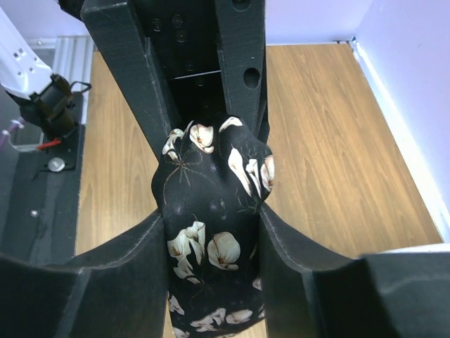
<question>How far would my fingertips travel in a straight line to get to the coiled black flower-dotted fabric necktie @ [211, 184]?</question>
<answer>Around 33 millimeters, I'd say.</answer>
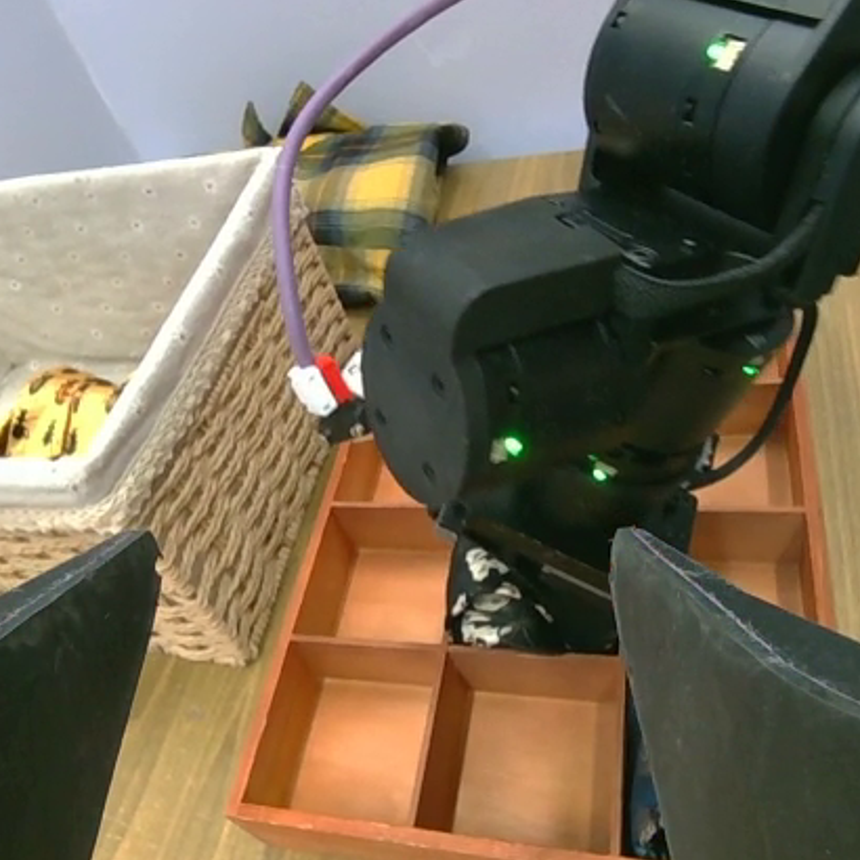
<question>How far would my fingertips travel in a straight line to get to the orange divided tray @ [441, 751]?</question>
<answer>Around 263 millimeters, I'd say.</answer>
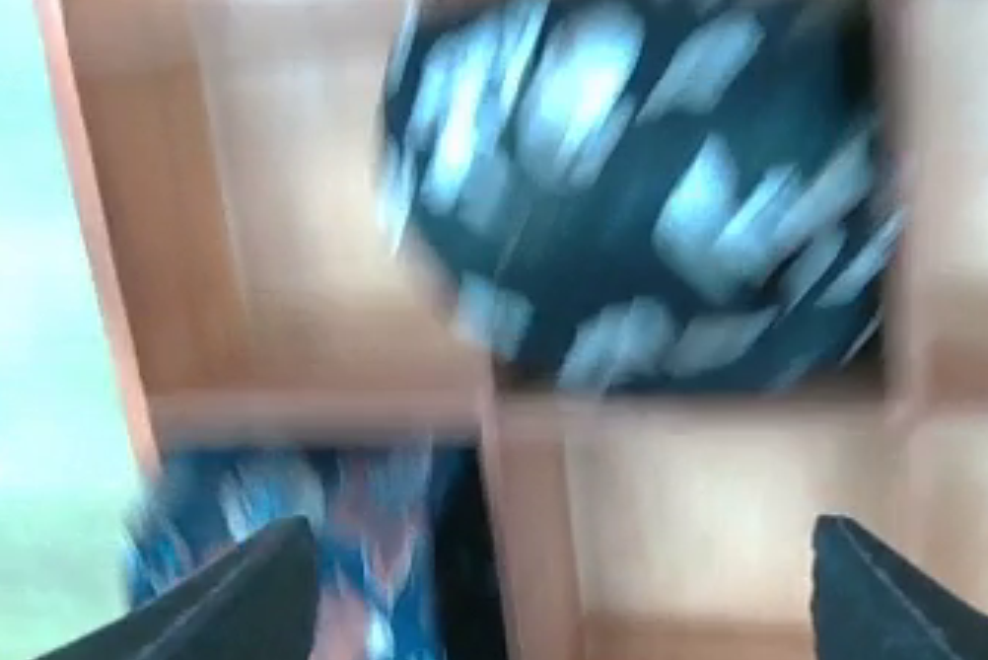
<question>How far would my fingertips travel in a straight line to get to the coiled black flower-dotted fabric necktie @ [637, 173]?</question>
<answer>Around 62 millimeters, I'd say.</answer>
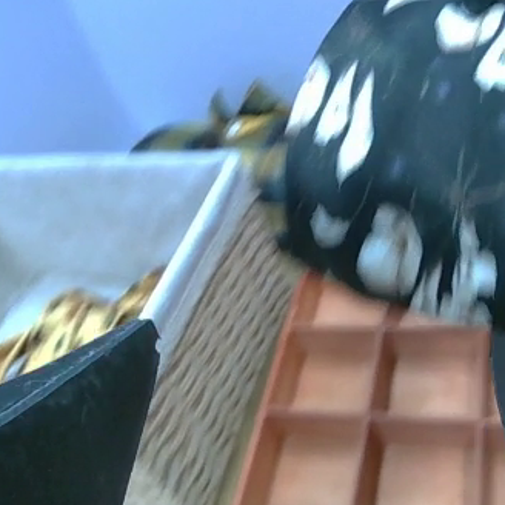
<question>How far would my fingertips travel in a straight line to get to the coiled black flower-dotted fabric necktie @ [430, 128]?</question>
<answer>Around 58 millimeters, I'd say.</answer>
